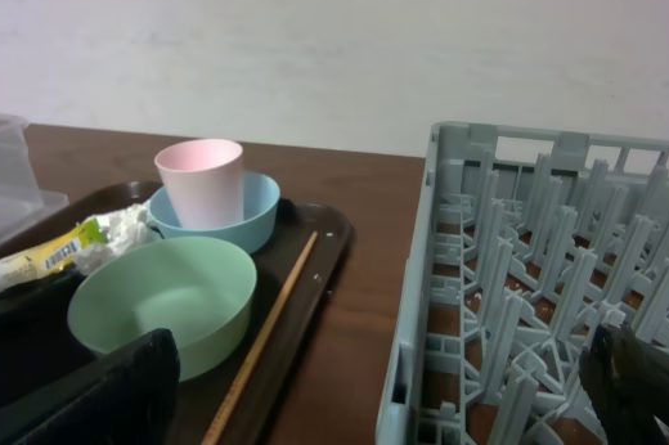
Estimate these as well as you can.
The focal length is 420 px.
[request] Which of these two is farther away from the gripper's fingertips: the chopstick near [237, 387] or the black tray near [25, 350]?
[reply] the black tray
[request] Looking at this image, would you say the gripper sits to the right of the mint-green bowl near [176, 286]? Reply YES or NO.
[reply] YES
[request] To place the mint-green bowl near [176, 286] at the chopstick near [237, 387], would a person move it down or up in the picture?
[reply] down
